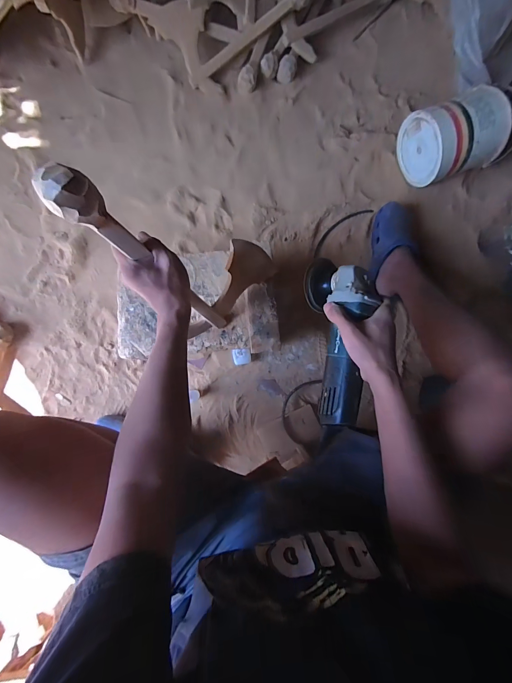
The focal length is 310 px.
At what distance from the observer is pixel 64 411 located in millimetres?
744

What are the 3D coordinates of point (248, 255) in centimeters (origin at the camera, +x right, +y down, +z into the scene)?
(-1.2, -15.1, 54.2)

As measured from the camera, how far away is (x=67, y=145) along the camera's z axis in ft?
2.641

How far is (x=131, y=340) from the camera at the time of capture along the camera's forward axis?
0.625m

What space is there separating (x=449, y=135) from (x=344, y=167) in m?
0.249

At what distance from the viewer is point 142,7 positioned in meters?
0.760

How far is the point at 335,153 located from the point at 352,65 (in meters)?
0.287

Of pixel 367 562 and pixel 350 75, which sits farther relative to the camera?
pixel 350 75

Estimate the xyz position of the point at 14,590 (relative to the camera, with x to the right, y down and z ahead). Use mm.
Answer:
(-561, 576, 737)

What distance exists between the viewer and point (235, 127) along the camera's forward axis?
2.783 feet

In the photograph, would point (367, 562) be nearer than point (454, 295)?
Yes

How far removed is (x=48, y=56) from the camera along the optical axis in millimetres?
823

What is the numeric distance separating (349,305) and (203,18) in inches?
34.77

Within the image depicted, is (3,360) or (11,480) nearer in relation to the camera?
(11,480)

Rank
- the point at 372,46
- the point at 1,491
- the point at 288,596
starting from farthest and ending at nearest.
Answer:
the point at 372,46
the point at 1,491
the point at 288,596

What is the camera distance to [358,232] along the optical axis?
2.806ft

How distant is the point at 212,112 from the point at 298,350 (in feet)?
2.299

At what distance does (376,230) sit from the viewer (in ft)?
2.705

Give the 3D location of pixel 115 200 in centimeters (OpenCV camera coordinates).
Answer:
(-36.3, -36.7, 79.2)

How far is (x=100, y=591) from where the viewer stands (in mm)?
246

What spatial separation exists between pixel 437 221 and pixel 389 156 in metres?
0.229

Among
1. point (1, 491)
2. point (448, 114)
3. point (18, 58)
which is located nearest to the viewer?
point (1, 491)

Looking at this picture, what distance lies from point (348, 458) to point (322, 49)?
3.613ft
